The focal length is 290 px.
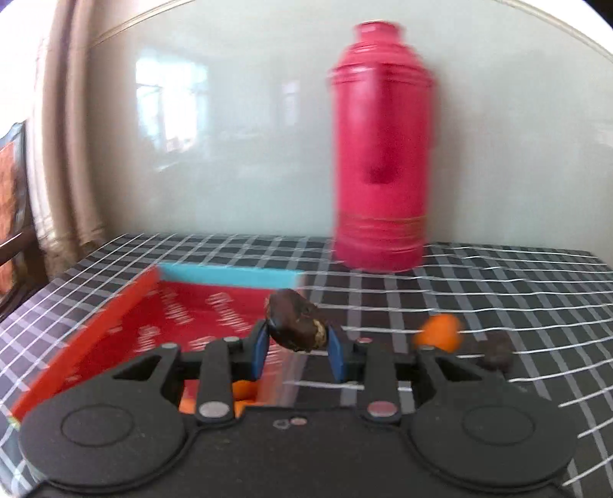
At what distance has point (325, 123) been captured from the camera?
44.9cm

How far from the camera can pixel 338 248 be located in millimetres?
421

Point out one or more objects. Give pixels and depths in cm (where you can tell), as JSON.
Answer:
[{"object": "dark fruit", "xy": [297, 326]}, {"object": "red box", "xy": [127, 326], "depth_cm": 23.7}, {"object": "orange fruit", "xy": [439, 333], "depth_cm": 20.9}, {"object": "checked worktop", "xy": [517, 291], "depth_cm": 30.7}, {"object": "red thermos", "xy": [383, 172], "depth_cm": 32.6}]

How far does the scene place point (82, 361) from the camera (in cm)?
17.3

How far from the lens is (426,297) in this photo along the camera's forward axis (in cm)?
31.9

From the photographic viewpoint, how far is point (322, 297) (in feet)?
1.09

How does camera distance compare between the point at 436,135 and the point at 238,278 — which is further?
the point at 436,135

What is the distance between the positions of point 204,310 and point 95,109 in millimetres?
616

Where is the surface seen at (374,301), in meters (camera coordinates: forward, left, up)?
(0.318, -0.085, -0.048)

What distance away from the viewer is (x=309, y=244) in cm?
48.0

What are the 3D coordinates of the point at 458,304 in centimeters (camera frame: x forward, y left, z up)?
(29.8, -18.6, -5.2)

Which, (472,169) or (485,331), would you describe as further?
(472,169)

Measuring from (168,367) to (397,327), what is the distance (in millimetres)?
243

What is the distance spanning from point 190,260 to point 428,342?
365mm

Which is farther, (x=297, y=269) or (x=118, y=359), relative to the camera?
(x=297, y=269)

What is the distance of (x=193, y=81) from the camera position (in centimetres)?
44.9

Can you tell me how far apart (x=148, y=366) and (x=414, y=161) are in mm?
354

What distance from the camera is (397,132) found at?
0.30 meters
